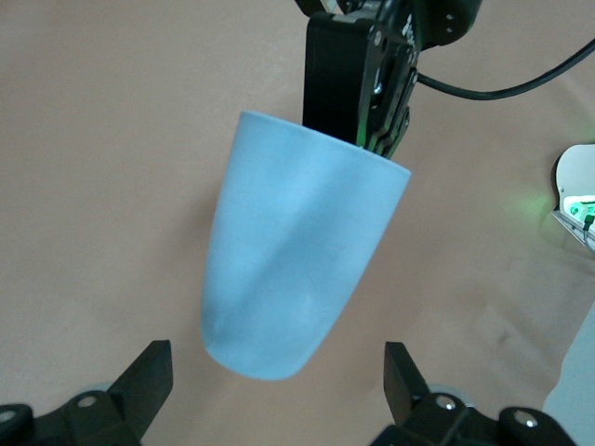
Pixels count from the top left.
1. Where along the depth axis is the surface at x=507, y=155, counting from the camera? In centimetres, please.
around 71.3 cm
2. Measure how far the surface at x=375, y=172 and the surface at x=119, y=80 are from each other. In centimetres, please.
around 53.9 cm
3. How far off is the surface at x=507, y=155 from the surface at x=207, y=334? In centimetres, please.
around 74.9 cm
